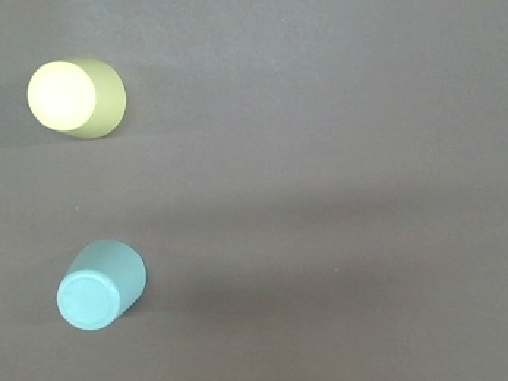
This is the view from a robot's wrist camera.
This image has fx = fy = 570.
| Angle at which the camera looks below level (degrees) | 83 degrees |
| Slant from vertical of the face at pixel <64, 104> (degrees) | 86 degrees |
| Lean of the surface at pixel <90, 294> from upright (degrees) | 89 degrees |
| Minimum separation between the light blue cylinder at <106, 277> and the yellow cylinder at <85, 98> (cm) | 10 centimeters |
